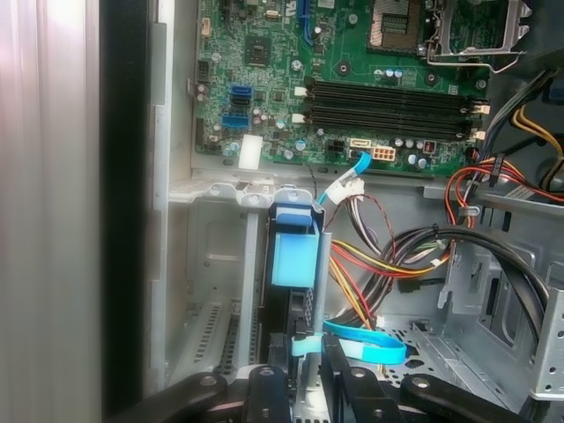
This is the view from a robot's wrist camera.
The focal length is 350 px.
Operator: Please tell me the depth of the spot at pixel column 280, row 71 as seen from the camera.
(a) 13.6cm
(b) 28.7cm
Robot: (b)
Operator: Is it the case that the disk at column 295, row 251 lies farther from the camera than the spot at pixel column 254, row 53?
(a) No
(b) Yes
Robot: (a)
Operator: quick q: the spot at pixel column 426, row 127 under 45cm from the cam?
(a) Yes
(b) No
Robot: (a)
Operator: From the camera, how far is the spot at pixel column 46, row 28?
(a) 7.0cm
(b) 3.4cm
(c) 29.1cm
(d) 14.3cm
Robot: (c)
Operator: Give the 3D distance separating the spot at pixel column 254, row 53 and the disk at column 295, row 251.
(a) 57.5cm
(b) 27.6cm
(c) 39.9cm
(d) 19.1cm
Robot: (d)
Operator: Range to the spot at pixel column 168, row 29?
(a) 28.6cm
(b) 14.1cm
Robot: (b)
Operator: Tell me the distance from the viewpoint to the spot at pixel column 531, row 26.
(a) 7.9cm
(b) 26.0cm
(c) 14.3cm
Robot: (b)
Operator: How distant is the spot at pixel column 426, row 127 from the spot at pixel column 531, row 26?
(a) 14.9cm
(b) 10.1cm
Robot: (b)
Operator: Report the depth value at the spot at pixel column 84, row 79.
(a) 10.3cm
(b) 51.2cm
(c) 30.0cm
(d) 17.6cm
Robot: (c)
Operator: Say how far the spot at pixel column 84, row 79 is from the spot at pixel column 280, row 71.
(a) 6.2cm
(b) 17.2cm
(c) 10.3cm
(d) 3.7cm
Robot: (b)
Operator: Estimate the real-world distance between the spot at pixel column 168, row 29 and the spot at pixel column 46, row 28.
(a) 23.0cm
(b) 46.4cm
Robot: (a)
